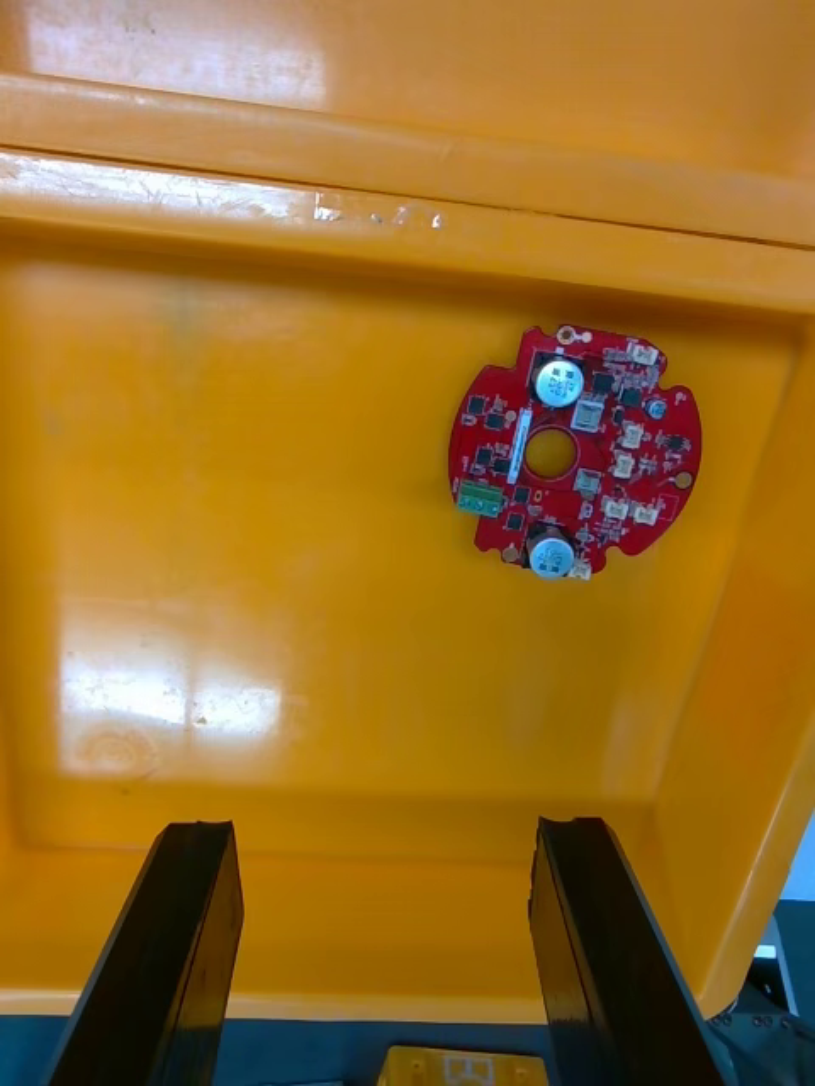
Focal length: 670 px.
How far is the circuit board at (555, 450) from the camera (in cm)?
24.5
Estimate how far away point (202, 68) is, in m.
0.205
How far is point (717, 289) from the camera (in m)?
0.173
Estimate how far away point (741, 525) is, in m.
0.269
